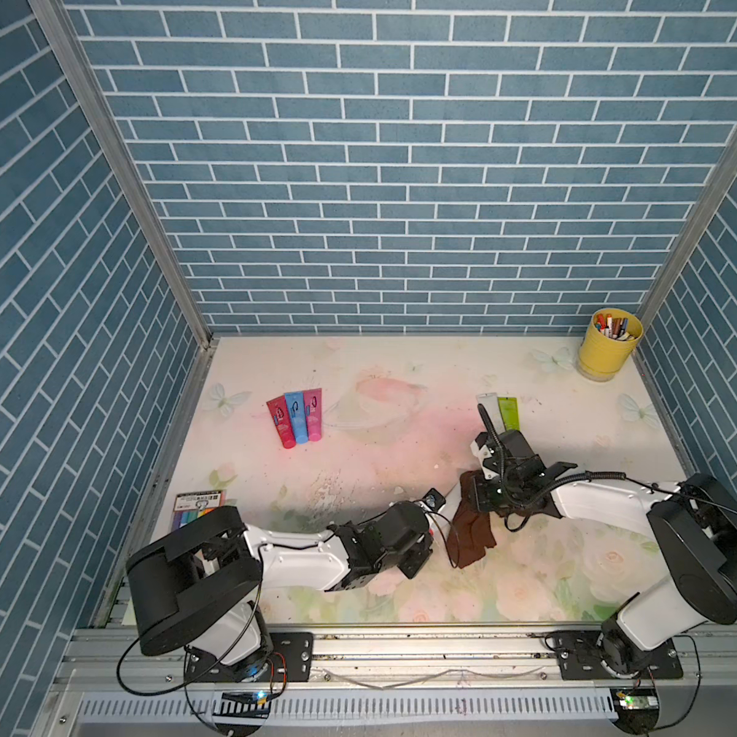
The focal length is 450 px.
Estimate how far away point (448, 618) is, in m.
0.795
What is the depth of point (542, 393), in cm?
112.6
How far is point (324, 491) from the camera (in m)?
0.946
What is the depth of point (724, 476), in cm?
93.8
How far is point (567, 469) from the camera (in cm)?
67.6
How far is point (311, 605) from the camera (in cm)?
80.7
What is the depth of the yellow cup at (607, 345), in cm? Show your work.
Edge pixels: (582, 337), (632, 353)
Actual span ~ 11.7 cm
Span in pixels = sqrt((632 - 582)**2 + (353 - 337)**2) = 52 px
Distance from the camera = focal length * actual span / span in pixels = 450 * 11.7 / 52 = 101.2 cm
